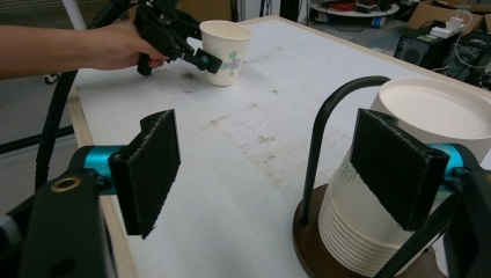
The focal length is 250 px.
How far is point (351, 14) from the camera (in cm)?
265.4
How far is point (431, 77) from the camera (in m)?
0.423
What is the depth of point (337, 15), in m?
2.939
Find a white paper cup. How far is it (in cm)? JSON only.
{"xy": [220, 46], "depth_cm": 36.3}
